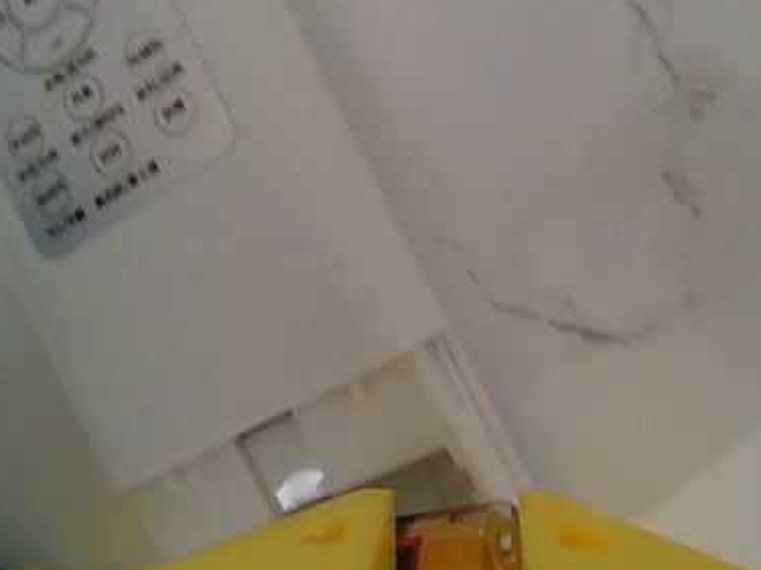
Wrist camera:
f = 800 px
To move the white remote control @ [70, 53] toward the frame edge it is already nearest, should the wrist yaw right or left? Right
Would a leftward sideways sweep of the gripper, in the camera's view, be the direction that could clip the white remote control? Yes
